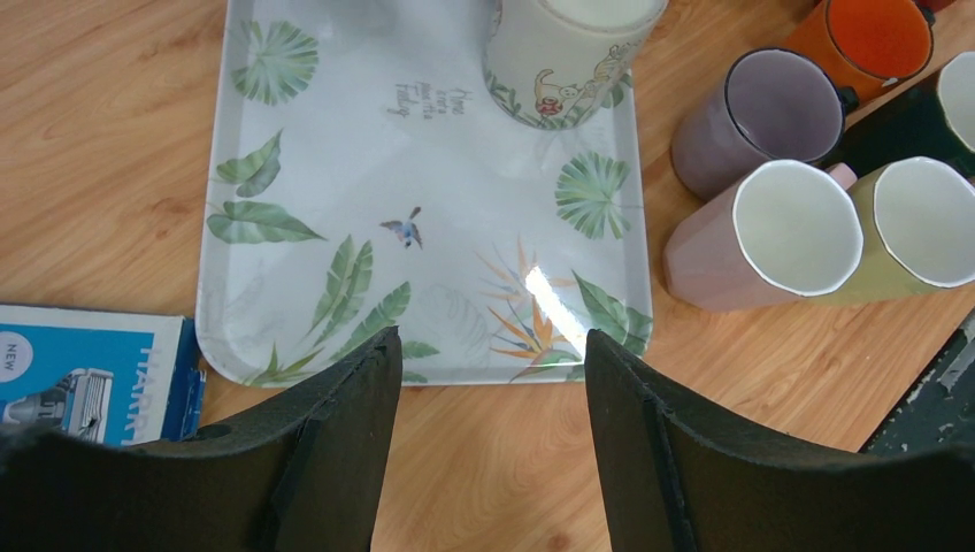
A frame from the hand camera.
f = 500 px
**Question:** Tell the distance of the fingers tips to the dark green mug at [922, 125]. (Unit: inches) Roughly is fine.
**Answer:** 14 in

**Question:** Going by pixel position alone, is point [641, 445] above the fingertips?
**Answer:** no

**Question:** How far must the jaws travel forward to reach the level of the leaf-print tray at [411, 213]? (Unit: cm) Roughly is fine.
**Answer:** 18 cm

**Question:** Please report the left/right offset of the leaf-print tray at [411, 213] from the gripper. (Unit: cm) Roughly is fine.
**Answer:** 6 cm to the left

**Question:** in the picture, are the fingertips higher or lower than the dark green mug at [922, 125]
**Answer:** lower

